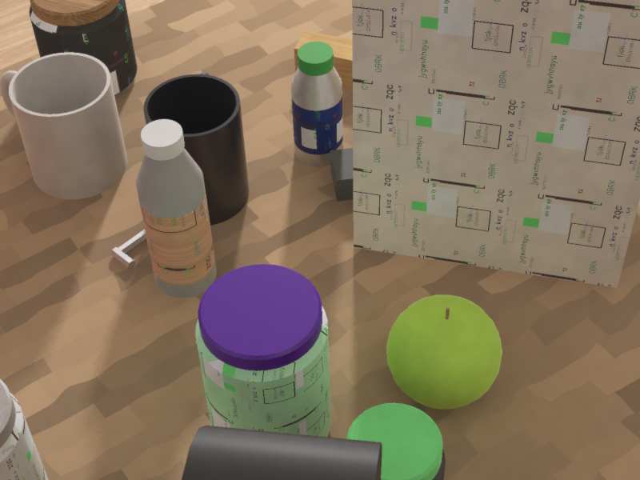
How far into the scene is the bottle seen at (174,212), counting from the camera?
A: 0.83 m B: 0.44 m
A
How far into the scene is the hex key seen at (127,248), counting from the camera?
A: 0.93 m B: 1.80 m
A
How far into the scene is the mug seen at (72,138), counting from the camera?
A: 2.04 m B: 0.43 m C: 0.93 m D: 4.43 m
C
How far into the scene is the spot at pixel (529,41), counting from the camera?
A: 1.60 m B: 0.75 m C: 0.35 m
B
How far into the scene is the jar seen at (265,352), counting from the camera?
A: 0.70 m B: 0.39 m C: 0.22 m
A
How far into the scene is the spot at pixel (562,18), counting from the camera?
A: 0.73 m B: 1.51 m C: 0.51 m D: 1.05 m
A
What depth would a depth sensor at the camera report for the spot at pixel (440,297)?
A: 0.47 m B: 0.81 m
B
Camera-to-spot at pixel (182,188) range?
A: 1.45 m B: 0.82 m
B
